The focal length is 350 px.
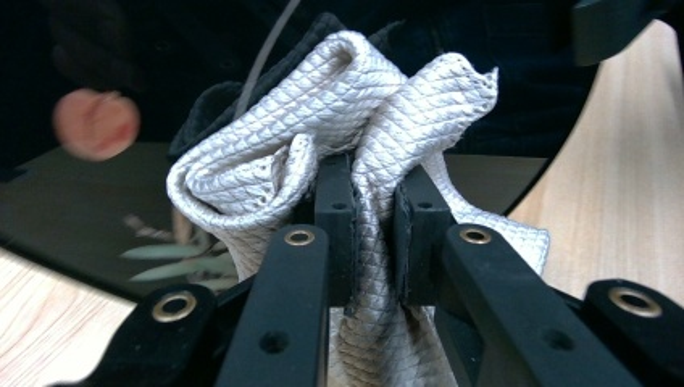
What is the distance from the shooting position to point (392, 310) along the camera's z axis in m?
0.09

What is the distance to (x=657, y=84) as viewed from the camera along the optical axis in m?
0.27

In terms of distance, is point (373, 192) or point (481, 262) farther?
point (373, 192)

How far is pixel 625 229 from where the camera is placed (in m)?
0.19

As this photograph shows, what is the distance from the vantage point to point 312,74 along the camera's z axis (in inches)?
3.63

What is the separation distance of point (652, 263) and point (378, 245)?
174 mm

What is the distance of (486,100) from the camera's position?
95 mm

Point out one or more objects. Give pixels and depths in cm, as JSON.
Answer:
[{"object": "bunched cloth", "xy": [362, 128], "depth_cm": 10.0}]

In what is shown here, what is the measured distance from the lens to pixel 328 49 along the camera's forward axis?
9.1 centimetres

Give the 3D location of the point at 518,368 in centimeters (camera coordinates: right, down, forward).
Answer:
(2.4, 2.4, 4.7)

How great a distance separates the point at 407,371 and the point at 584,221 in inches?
6.32

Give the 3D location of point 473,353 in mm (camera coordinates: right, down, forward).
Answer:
(25, 30, 65)

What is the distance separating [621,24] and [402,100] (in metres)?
0.08

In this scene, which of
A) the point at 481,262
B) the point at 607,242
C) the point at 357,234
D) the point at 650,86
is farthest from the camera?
the point at 650,86

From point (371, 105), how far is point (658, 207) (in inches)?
8.05

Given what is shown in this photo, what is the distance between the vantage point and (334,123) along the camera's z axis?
9.5 cm

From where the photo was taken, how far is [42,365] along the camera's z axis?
0.487ft

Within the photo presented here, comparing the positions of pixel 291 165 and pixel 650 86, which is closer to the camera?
pixel 291 165
